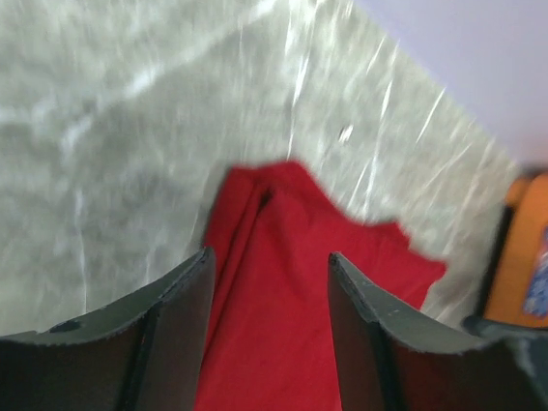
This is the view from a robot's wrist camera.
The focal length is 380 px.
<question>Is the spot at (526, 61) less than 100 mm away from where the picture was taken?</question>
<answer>no</answer>
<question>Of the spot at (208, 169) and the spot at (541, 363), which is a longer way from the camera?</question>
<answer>spot at (208, 169)</answer>
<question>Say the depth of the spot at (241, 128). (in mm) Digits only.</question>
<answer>234</answer>
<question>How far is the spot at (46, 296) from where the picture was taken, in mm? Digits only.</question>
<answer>182</answer>
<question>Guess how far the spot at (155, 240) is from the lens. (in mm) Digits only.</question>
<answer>212</answer>
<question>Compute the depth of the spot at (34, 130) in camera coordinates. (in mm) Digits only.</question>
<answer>167</answer>
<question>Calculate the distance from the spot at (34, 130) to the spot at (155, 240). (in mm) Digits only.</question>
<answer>79</answer>
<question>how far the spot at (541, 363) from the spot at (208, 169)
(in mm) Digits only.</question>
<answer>207</answer>
